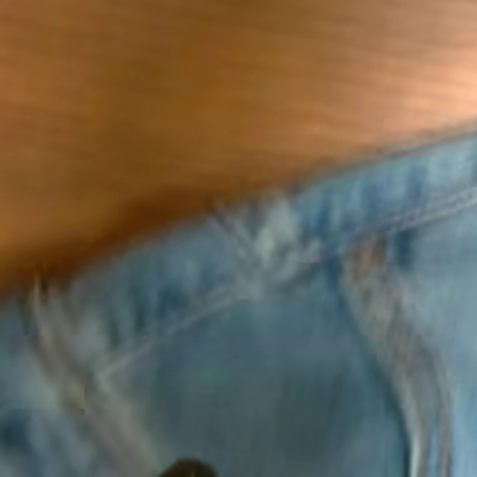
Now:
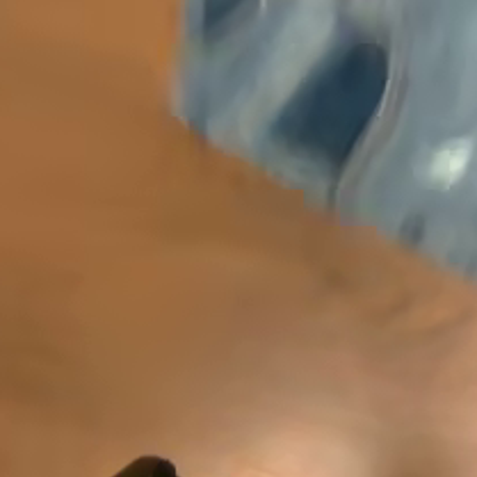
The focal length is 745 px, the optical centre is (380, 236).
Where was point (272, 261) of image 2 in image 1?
out of view
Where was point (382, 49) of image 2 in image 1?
out of view
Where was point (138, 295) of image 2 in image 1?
out of view
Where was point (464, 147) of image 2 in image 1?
out of view
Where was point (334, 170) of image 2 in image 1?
out of view
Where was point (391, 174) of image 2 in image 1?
out of view
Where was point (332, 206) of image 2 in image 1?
out of view
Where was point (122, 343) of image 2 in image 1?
out of view
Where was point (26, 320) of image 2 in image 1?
out of view
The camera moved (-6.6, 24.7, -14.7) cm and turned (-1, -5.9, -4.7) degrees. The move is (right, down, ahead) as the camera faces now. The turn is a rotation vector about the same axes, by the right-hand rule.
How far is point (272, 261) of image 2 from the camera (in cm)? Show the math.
In image 1: out of view, so can't triangulate
Depth ≈ 37.9 cm
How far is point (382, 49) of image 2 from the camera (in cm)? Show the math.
In image 1: out of view, so can't triangulate
Depth ≈ 35.4 cm
